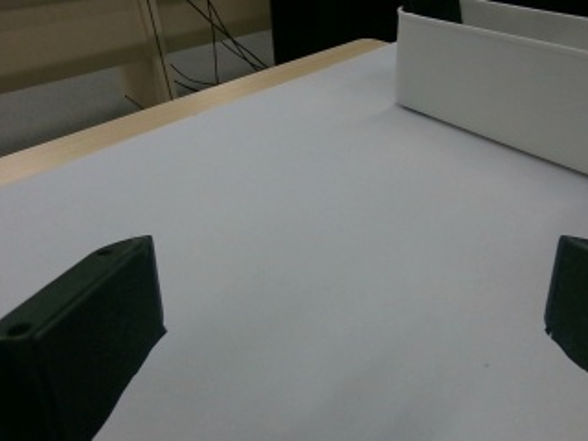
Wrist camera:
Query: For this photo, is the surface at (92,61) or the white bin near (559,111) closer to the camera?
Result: white bin near (559,111)
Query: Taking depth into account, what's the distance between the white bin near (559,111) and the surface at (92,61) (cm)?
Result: 160.7
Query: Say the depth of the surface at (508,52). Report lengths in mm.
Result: 312
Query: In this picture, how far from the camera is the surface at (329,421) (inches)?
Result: 7.2
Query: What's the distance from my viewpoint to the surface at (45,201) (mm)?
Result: 320
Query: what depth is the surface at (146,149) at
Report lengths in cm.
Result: 37.8
